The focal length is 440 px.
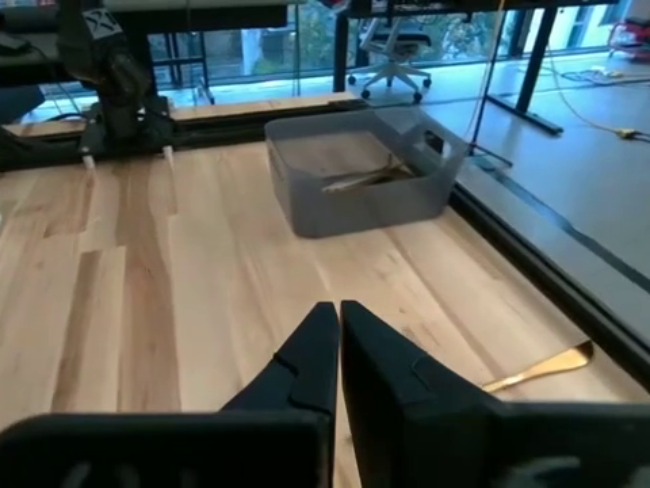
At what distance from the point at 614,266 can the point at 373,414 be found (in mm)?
2149

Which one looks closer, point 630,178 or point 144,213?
point 144,213

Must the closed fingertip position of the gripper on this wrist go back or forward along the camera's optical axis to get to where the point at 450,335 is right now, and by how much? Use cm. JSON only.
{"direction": "forward", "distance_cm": 25.1}

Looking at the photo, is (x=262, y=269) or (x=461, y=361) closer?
(x=461, y=361)

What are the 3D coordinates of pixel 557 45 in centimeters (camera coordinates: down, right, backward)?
(-180.0, 209.9, -410.7)

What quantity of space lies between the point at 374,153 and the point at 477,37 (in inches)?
136.34

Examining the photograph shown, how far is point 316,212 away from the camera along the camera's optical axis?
1.452ft

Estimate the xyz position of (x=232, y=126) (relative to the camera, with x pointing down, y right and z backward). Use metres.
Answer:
(-0.181, -0.144, -0.673)

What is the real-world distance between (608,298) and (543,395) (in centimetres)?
166.5

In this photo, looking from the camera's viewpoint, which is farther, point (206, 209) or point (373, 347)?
point (206, 209)

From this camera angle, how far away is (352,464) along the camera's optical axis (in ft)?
0.894

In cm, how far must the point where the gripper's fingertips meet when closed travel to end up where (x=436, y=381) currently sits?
4.5

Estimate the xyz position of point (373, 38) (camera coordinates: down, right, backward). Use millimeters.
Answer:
(-1537, 355, -3316)

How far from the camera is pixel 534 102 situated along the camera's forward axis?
11.220 ft

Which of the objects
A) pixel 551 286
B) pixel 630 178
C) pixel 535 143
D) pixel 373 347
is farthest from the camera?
pixel 535 143

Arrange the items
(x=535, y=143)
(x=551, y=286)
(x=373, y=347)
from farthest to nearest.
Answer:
(x=535, y=143), (x=551, y=286), (x=373, y=347)

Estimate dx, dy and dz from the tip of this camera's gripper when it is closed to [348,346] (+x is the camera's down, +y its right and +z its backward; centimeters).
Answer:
(0.1, 0.1, 2.4)

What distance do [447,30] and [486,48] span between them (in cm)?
40.6

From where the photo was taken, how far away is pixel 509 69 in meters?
3.722

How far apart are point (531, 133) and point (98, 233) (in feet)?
10.042

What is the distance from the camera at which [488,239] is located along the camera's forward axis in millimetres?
466

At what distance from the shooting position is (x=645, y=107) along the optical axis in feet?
11.015

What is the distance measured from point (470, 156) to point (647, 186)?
2.967 ft

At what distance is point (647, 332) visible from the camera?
1.582 m

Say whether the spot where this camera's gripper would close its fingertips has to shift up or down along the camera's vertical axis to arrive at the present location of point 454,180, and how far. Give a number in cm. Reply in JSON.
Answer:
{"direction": "up", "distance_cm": 8.7}

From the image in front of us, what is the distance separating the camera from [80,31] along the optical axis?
1.659 ft

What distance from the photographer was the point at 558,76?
3791mm
